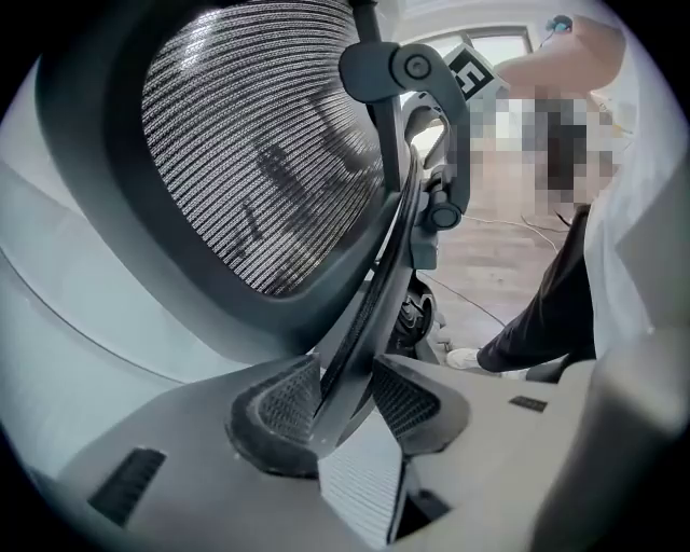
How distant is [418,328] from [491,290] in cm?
92.8

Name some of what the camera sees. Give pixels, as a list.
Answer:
- mesh (260, 152)

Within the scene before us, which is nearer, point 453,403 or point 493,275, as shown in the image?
point 453,403

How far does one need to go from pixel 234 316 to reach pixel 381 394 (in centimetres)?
10.5

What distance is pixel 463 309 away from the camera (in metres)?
0.909

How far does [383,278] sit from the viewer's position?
0.117 meters

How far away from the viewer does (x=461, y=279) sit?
1014 millimetres

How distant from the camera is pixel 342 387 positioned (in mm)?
97

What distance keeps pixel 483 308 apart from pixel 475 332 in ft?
0.538

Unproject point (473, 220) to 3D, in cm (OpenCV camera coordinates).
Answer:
(114.4, -49.0, 119.9)

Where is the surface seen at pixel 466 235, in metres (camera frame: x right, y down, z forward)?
(1.012, -0.333, 1.170)

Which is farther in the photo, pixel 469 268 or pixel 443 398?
pixel 469 268

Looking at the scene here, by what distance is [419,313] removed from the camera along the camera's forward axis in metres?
0.366

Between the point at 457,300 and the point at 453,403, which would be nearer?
the point at 453,403

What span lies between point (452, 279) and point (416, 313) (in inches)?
36.00

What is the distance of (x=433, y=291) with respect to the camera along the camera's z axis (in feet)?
3.523

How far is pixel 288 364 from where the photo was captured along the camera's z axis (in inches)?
3.22

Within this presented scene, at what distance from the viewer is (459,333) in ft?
2.779
